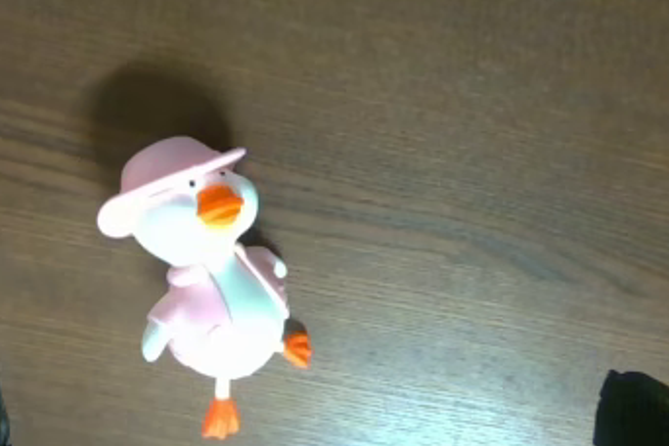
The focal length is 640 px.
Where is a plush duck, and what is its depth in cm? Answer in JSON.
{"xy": [182, 206], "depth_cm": 24.8}
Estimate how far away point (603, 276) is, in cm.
32.0
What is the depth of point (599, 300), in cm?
32.1
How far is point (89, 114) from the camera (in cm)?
28.9
